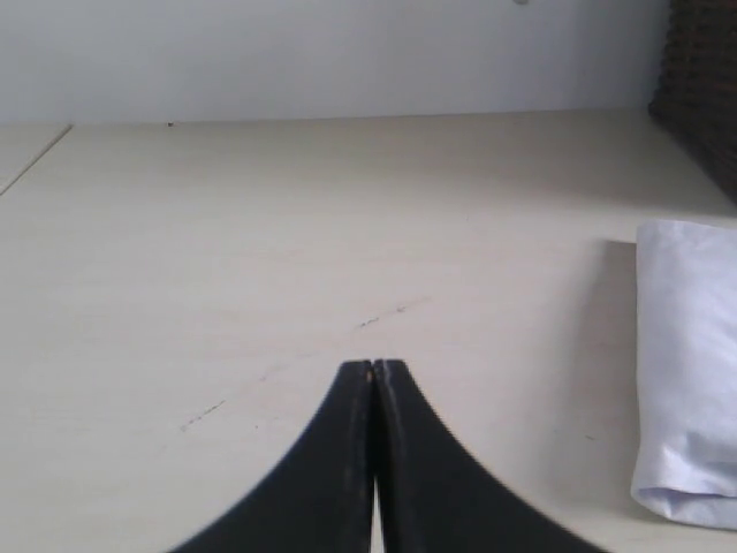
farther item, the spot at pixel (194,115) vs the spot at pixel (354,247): the spot at pixel (194,115)
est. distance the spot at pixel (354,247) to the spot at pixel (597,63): 383 mm
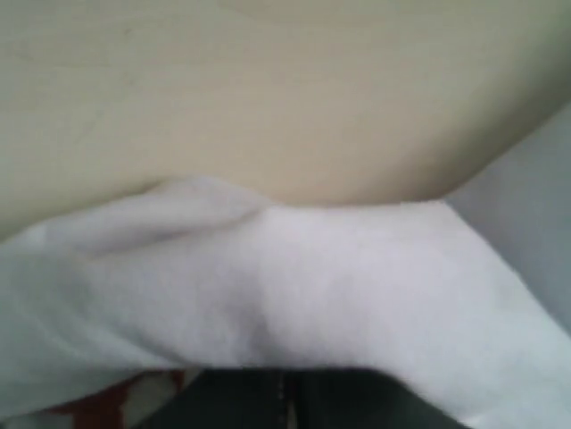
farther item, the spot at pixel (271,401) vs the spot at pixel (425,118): the spot at pixel (425,118)
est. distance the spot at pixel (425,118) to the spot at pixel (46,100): 119 mm
